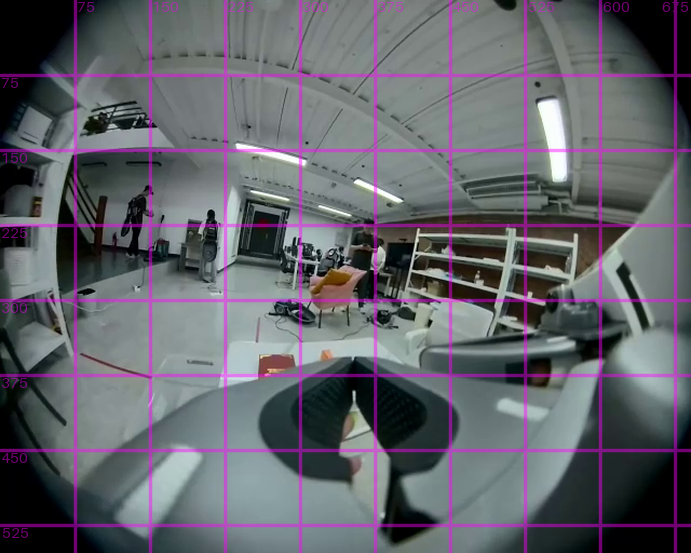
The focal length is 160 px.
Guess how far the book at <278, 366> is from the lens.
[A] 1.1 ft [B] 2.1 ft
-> B
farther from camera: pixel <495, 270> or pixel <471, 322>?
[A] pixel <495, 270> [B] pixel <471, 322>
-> A
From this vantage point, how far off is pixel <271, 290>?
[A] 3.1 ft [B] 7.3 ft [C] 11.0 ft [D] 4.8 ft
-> C
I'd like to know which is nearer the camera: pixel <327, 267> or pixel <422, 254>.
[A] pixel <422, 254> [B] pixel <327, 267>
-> A
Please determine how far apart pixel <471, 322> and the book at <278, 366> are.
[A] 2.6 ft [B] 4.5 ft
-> B
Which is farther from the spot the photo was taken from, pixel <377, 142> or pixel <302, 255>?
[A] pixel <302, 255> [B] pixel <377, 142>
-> A
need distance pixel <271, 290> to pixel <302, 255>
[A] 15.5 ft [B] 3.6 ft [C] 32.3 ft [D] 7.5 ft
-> B
